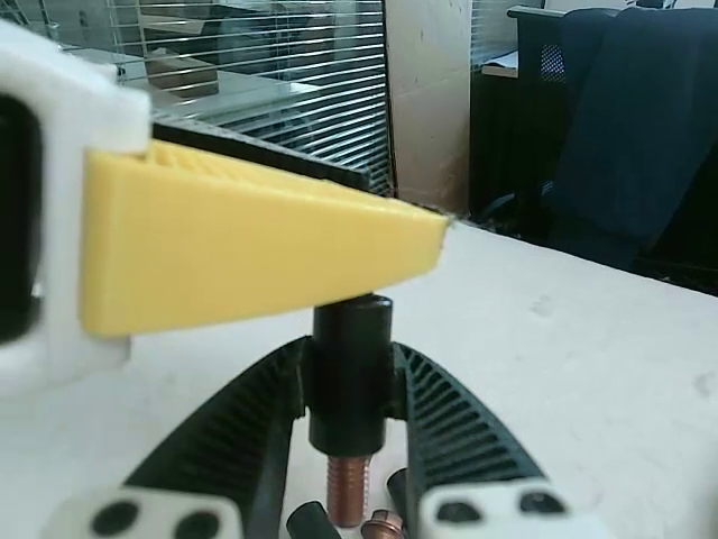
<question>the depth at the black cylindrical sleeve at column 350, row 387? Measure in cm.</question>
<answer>12.0 centimeters</answer>
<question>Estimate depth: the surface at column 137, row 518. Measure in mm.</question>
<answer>71 millimeters</answer>
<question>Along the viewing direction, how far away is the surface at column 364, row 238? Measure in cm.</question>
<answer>10.2 centimeters</answer>
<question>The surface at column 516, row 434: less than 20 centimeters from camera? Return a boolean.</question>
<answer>false</answer>
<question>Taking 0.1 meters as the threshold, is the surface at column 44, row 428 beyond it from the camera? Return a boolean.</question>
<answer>true</answer>
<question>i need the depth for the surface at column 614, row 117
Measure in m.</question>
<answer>0.516 meters</answer>
